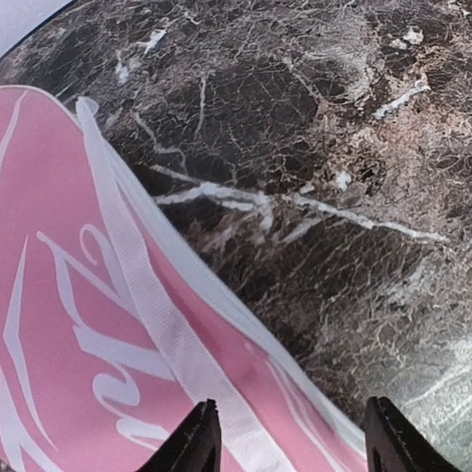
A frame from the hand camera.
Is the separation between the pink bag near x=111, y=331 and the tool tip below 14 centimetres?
Yes.
